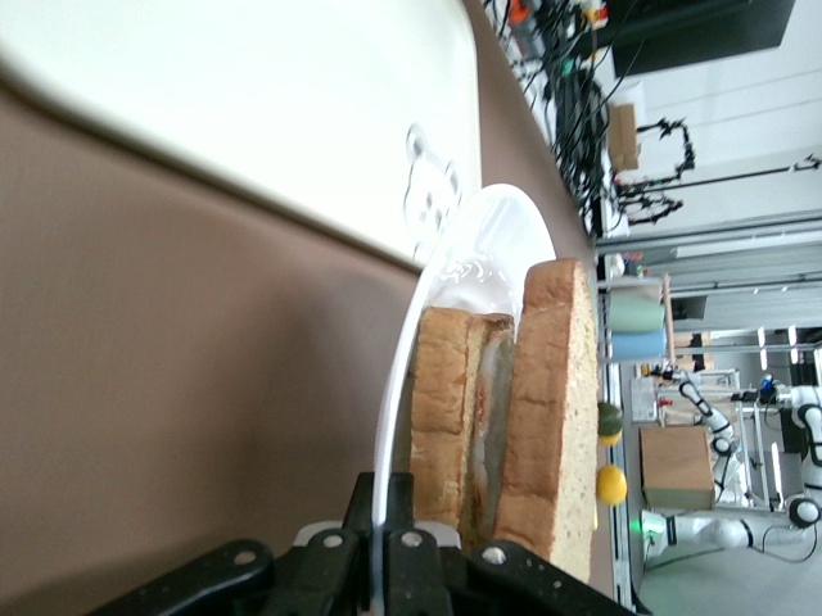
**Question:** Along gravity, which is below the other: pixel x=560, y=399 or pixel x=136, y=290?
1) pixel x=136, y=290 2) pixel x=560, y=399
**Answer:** 1)

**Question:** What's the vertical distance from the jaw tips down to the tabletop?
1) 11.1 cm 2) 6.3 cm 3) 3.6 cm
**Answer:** 2)

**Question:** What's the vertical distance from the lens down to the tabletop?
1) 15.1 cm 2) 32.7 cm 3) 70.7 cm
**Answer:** 1)

